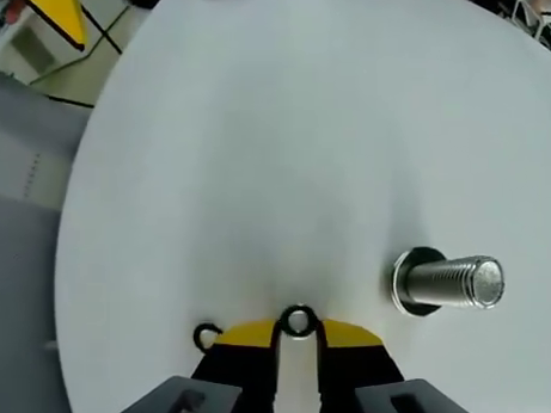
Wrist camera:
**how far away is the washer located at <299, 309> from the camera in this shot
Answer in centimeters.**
12.2

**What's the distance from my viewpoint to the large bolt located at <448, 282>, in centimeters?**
7.3

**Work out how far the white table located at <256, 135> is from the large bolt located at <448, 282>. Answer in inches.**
5.1

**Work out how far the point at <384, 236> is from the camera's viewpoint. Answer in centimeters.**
13.1

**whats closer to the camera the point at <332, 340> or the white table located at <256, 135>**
point at <332, 340>

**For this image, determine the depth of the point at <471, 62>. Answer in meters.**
0.169

